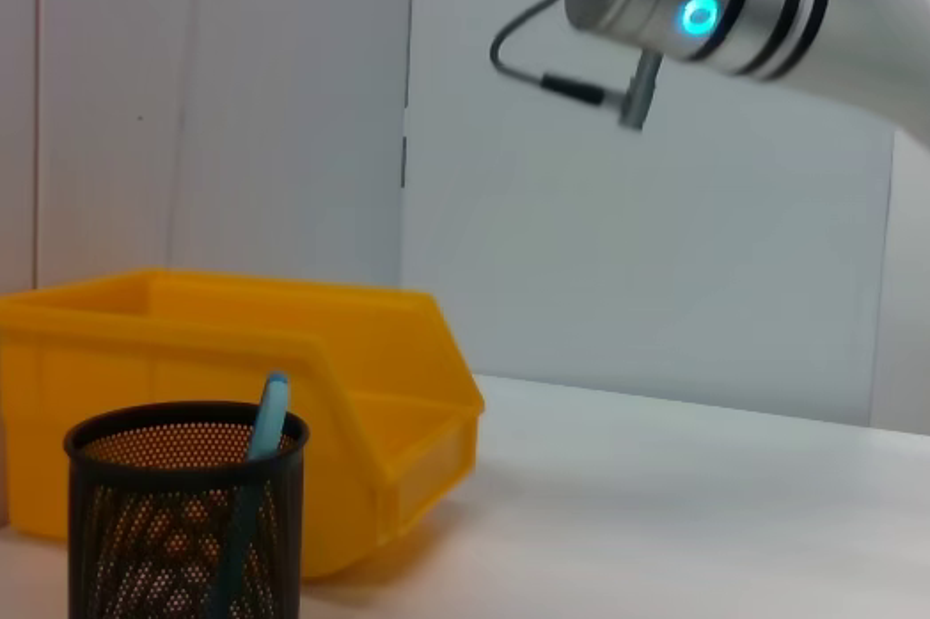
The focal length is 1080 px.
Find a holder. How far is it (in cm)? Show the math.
Pixel: (183, 540)
Edges: (70, 532), (300, 532)
Size in pixels = 300 - 70 = 230 px
True size ≈ 7.4 cm
Distance = focal length · true size / size in pixels = 1080 · 7.4 / 230 = 34.7 cm
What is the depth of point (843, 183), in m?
0.835
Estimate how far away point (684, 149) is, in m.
0.869
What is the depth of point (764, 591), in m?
0.522
